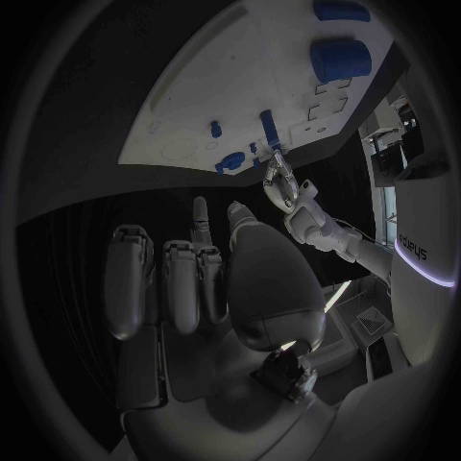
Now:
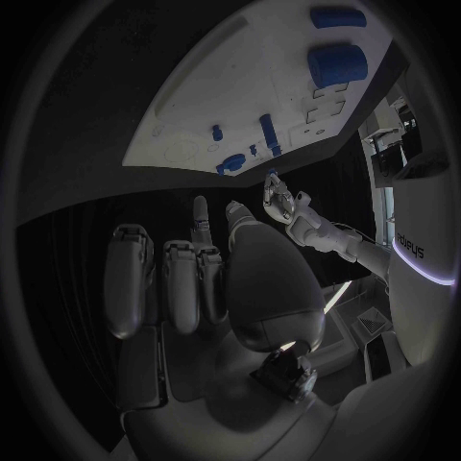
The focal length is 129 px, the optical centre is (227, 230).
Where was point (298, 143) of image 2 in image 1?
[298, 141]
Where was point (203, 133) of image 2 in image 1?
[201, 129]
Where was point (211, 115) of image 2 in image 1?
[210, 111]
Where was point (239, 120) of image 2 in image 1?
[239, 116]
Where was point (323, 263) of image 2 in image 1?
[322, 263]
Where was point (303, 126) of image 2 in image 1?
[305, 123]
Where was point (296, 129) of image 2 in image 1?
[297, 126]
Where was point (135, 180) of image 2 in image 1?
[133, 178]
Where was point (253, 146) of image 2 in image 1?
[252, 144]
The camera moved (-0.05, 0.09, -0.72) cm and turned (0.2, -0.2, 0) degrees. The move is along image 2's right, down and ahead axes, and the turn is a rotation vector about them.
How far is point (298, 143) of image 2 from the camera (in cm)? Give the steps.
Match in image 1: (298, 141)
Lens distortion: too large to triangulate
Estimated depth ≈ 29.7 cm
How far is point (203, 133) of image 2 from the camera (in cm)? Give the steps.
Match in image 1: (201, 129)
Lens distortion: too large to triangulate
Estimated depth ≈ 15.6 cm
